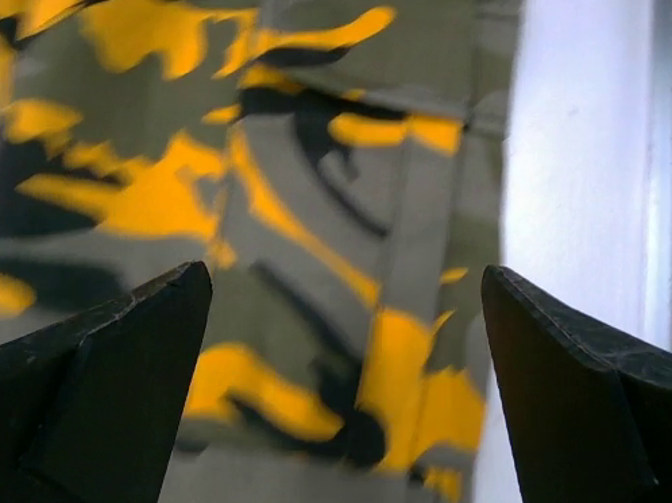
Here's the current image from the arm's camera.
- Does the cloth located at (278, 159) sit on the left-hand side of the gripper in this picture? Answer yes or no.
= yes
